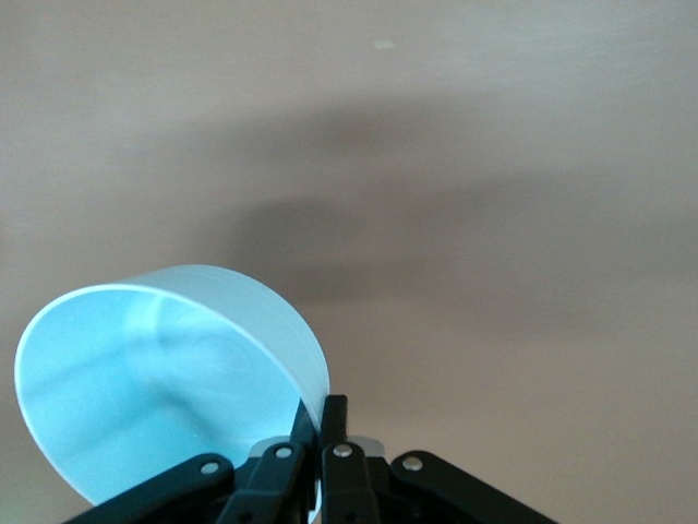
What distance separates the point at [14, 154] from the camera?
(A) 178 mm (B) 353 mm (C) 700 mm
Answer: B
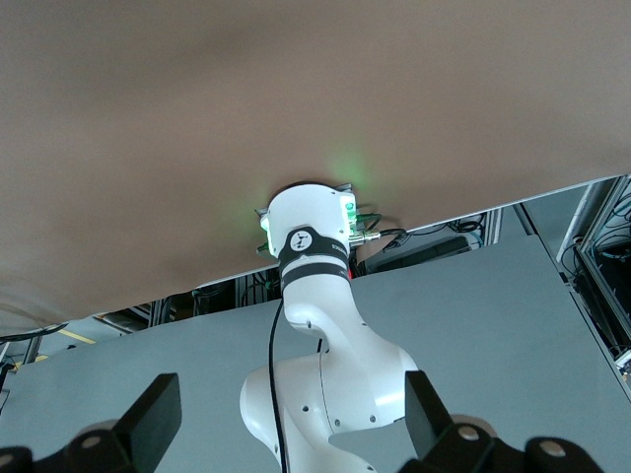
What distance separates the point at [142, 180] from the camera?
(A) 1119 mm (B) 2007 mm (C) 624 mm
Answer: C
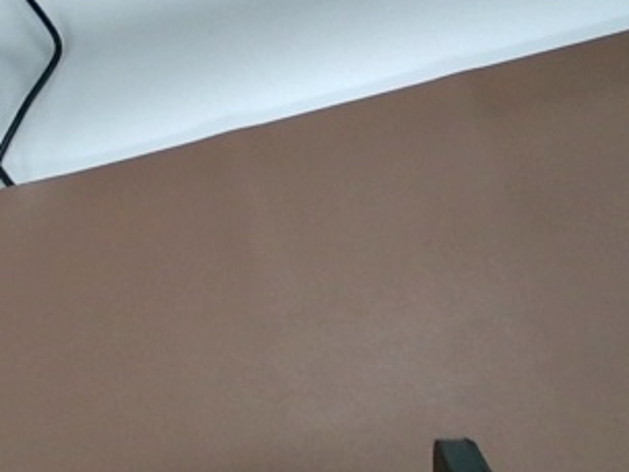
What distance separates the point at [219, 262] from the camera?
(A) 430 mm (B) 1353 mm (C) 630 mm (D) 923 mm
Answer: C
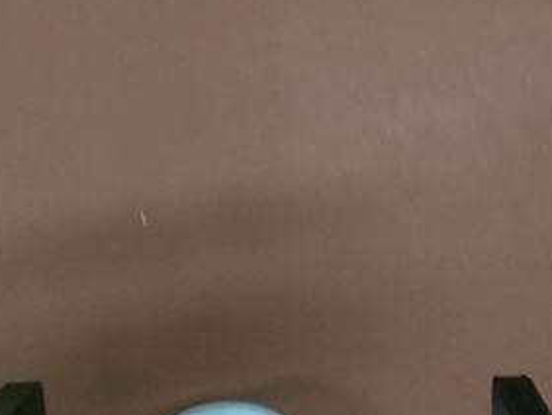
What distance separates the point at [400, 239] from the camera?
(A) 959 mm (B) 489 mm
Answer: B
